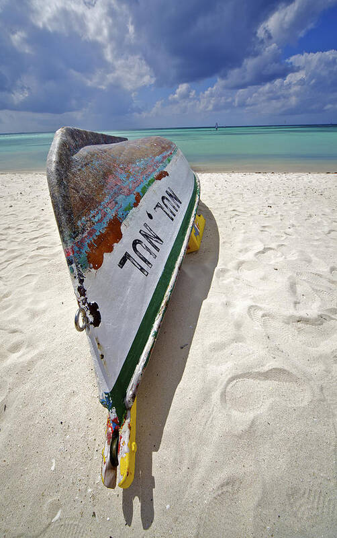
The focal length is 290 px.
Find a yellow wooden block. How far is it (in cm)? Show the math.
Position in the image: (130, 454)
Edges: (125, 488), (136, 398)
Span in pixels = √((136 − 125)² + (488 − 398)²) = 91 px
Physical span ≈ 25.5 cm
Distance from the camera = focal length × physical span ÷ span in pixels = 290 × 25.5 ÷ 91 = 81.3 cm
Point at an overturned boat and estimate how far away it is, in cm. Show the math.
Position in the image: (119, 259)
Edges: (119, 138), (122, 485)
Span in pixels = √((122 − 119)² + (485 − 138)²) = 347 px
Physical span ≈ 127.4 cm
Distance from the camera = focal length × physical span ÷ span in pixels = 290 × 127.4 ÷ 347 = 106.5 cm
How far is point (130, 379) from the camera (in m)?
0.924
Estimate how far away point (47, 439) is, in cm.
96.9
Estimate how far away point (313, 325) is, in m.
1.261
